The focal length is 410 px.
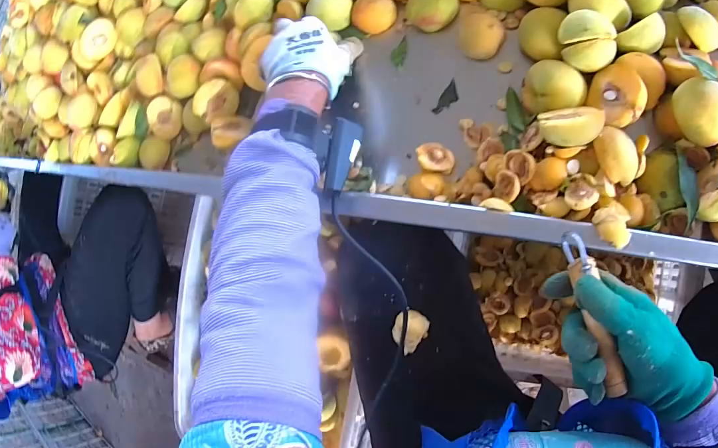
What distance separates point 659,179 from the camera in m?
0.300

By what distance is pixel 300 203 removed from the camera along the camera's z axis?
0.313 meters

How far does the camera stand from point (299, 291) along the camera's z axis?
27.8 centimetres

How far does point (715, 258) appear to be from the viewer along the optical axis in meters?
0.253

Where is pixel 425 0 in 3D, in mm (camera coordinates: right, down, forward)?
(66, -251, 404)

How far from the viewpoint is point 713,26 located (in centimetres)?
26.1

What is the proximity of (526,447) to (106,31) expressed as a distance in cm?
76.7

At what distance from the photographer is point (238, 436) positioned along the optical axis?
0.186m

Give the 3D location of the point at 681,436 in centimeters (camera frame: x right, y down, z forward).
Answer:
(24.3, 17.0, 21.1)

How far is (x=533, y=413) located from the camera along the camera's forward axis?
0.357 metres

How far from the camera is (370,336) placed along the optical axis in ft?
1.289

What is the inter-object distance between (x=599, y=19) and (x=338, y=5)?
0.289 m

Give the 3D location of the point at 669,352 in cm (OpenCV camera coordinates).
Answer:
(21.2, 9.1, 21.2)

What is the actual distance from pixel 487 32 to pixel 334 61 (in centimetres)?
16.3

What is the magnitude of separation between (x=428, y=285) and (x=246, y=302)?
19.2 cm

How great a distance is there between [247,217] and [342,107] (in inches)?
9.20

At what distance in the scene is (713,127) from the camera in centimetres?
25.7
